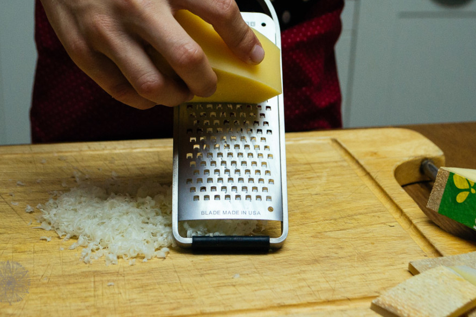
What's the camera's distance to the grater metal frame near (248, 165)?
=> 0.551 metres.
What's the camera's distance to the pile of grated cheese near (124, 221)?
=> 0.538 metres.
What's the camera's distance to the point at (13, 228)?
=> 0.545 metres.
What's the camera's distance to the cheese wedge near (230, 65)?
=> 0.511 metres.
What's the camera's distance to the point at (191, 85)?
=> 0.501 metres.
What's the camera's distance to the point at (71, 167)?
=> 0.632 metres.
